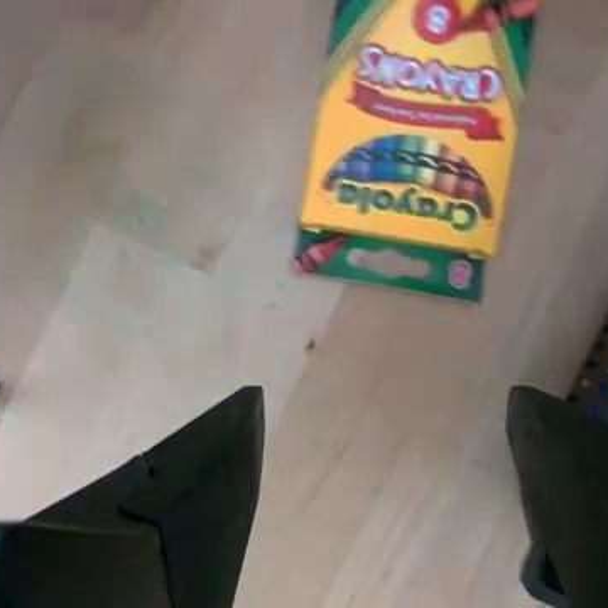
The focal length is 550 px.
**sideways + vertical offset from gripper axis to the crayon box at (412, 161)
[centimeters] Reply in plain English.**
It's 1.7 cm right and 3.9 cm up in the gripper's frame.

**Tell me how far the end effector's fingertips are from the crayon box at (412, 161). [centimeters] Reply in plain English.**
Around 10.9 cm to the crayon box.

